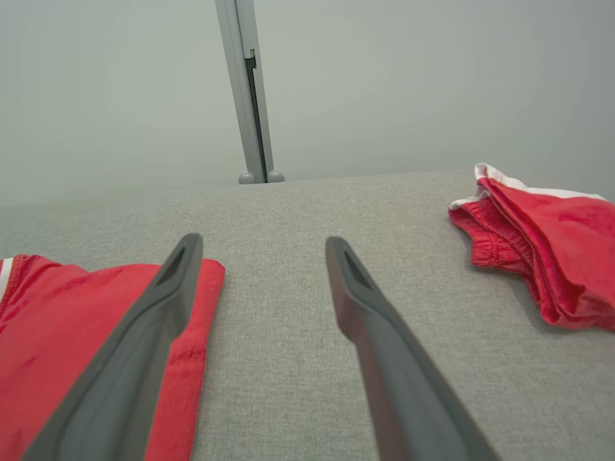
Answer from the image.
Next, the distance between pixel (189, 21) and the red garment located at (564, 256). Round it.
Answer:
about 65cm
ok so the red garment located at (564, 256) and pixel (84, 397), which one is further away from the camera in this shot
Answer:
the red garment located at (564, 256)
Estimate the camera's range to pixel (116, 73). Round it.
Answer:
about 60cm
i need the depth for pixel (177, 125)
Round it.
Answer:
about 67cm
Pixel (178, 305) vs pixel (451, 237): is the first one farther from the camera? Write 1 for yes and 0 for no.
Answer:
0
